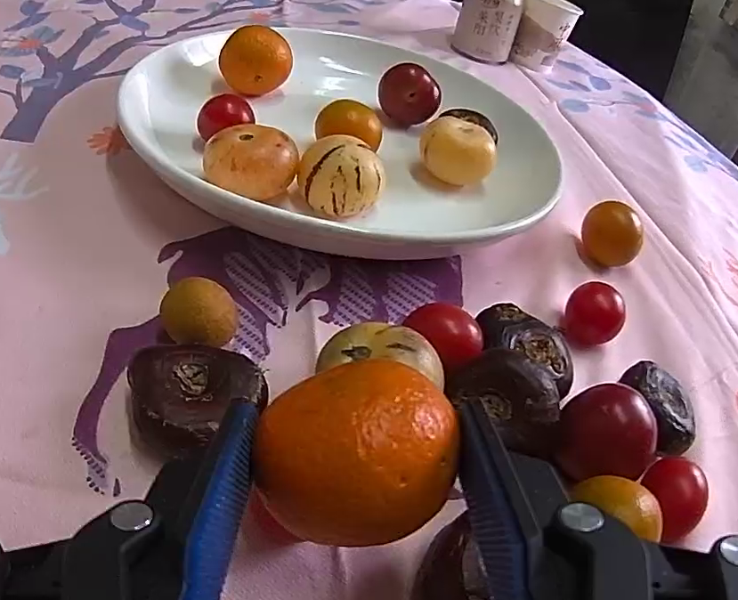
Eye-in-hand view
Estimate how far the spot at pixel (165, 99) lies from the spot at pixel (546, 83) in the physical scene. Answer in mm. About 400 mm.
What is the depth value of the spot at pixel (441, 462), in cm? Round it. About 11 cm.
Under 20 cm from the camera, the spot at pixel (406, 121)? Nope.
